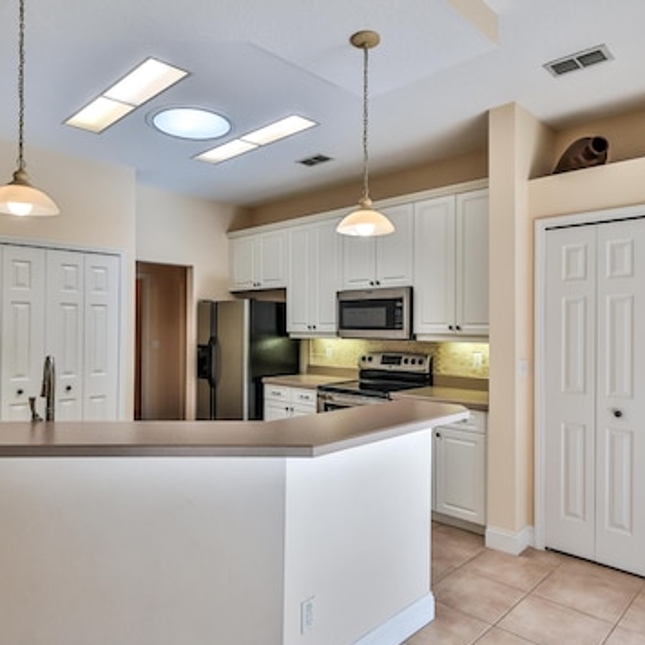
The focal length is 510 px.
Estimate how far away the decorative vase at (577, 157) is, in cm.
315.2
